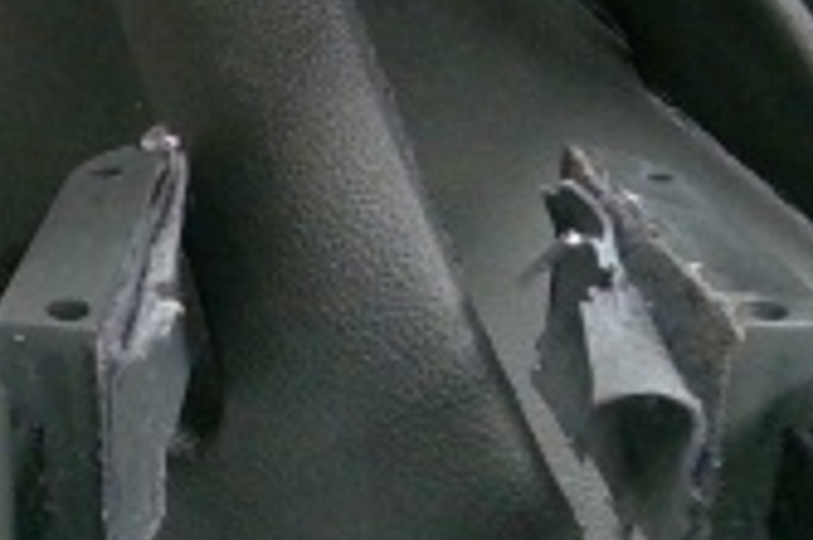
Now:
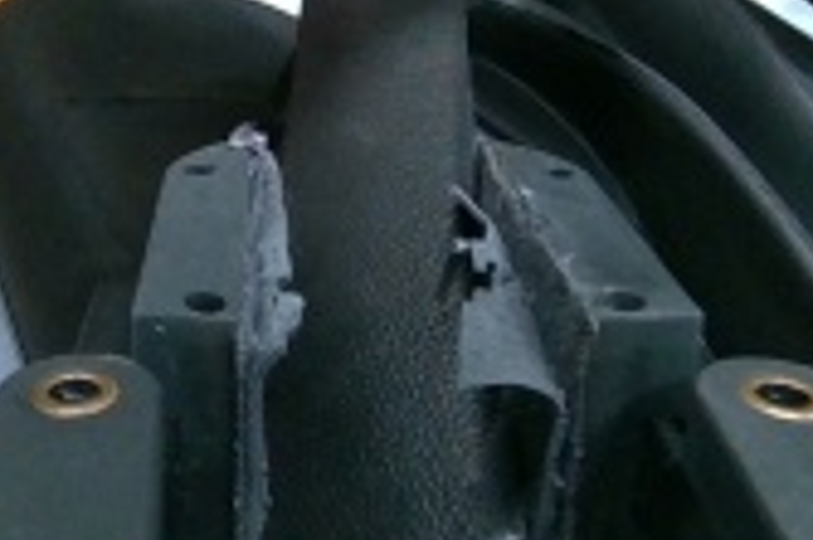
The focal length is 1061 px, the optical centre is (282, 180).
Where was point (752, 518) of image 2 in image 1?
on the gripper
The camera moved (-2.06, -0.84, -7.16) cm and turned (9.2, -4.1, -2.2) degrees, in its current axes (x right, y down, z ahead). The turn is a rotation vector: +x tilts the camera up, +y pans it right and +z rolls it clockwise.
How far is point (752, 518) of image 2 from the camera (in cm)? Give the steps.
Match in image 1: it moves with the camera, so can't triangulate
Depth: about 6.2 cm
